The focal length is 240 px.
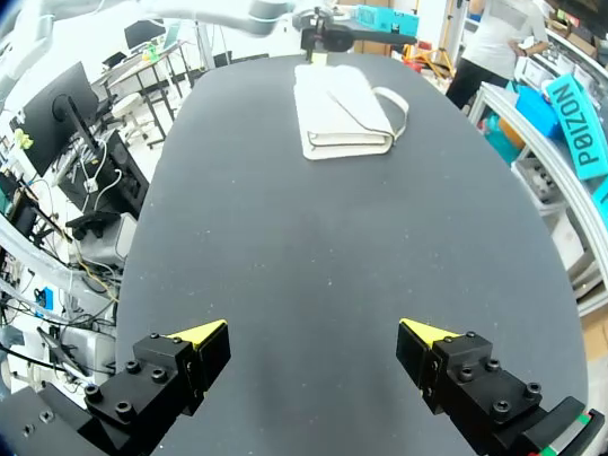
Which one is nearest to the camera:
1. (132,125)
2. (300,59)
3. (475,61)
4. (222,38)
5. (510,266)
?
(510,266)

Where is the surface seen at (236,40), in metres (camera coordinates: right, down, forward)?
(-0.900, -2.438, 2.299)

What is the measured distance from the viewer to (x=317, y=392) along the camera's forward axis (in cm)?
18.4

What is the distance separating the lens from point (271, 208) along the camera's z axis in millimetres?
301

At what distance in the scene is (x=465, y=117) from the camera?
0.445 m

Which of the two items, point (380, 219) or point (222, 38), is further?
point (222, 38)

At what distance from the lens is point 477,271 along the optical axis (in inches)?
9.43

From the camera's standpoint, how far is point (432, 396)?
0.207 feet

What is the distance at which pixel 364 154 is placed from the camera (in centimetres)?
35.3

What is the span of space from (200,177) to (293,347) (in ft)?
0.914

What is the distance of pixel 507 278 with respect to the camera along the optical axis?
0.754ft

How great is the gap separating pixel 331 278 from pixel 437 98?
563 millimetres

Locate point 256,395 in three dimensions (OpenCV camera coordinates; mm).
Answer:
(-47, 158, 183)

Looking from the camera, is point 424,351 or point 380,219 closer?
point 424,351

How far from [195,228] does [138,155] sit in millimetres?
2046

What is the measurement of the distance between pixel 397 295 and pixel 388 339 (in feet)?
0.161

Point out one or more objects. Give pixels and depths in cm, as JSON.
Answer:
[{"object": "bag", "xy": [340, 112], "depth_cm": 32.0}]

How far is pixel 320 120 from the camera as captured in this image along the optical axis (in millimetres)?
311
